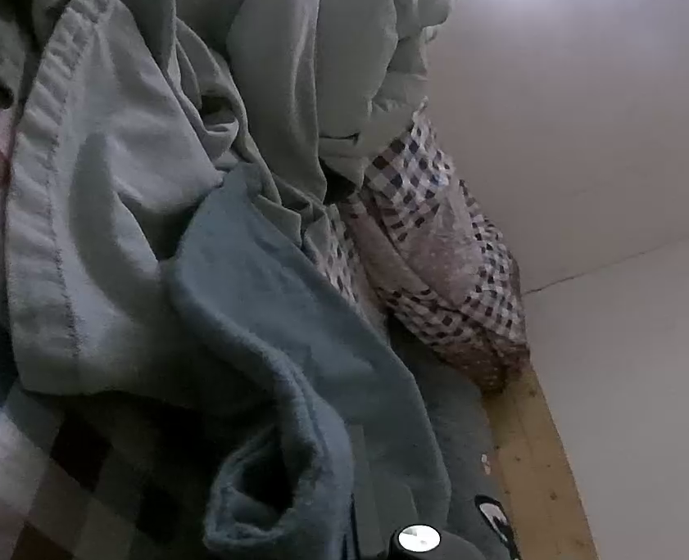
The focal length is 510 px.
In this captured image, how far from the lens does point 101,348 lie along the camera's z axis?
16.2cm

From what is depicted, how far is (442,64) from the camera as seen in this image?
51.97 inches

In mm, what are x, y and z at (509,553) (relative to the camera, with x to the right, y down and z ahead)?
(354, 566, 904)

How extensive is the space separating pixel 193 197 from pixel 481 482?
1.017m

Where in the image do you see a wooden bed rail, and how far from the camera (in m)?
(538, 463), 1.283 m

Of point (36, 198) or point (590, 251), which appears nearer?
point (36, 198)

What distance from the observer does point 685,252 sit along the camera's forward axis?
1.691 metres

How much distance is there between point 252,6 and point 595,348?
156.6 cm

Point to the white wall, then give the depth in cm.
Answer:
[636, 111], 141.6 cm

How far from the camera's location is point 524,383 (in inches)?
59.01

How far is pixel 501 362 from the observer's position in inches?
53.43

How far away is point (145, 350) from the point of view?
185 millimetres

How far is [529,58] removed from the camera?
4.308 feet

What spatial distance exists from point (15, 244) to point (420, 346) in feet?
4.063

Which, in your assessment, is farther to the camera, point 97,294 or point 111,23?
point 111,23

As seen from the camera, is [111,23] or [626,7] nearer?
[111,23]

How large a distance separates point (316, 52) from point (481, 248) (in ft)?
2.786

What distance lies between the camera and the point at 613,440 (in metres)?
1.286

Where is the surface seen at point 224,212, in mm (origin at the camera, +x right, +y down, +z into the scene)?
(-70, -40, 287)
